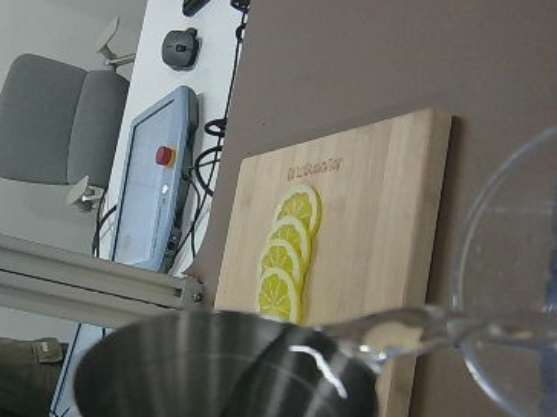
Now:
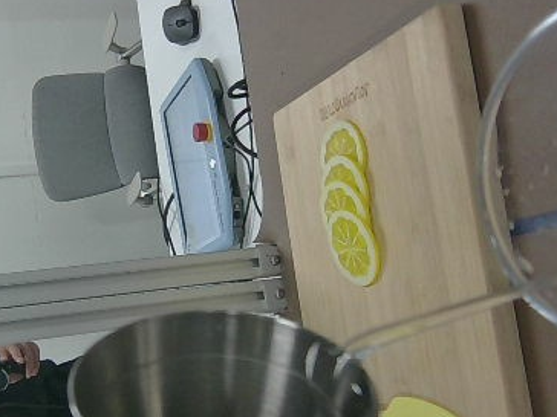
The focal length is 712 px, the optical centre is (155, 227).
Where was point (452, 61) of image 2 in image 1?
[427, 163]
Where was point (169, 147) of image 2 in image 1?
[127, 161]
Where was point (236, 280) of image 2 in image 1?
[155, 303]
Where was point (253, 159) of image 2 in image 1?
[205, 197]
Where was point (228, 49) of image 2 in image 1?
[217, 87]
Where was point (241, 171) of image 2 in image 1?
[189, 205]
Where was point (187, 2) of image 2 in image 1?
[193, 31]
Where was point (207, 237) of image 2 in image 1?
[135, 258]
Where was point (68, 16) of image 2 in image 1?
[71, 5]
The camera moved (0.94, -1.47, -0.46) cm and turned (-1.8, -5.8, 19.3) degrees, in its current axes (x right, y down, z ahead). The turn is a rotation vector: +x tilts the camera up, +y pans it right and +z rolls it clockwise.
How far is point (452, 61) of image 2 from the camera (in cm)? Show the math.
In image 1: (427, 163)
Lens distortion: small
Without the rotation = (427, 163) rotated by (1.8, 5.8, -19.3) degrees = (471, 34)
Shift in y = 34 − 61 = -27 px
Pixels from centre = 34 − 227 = -193 px
Depth = (focal length × move down − pixels from centre × move ahead) ÷ shift = (712 × (-1.47) − (-193) × (-0.46)) ÷ (-27) = (-1046.64 − 88.78) ÷ (-27) = -1135.42 ÷ (-27) = 42.1 cm
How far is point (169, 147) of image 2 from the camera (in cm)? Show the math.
In image 1: (127, 161)
Lens distortion: small
Without the rotation = (127, 161) rotated by (1.8, 5.8, -19.3) degrees = (174, 140)
Shift in y = 140 − 147 = -7 px, too small to triangulate
Depth by eye ≈ 124.6 cm
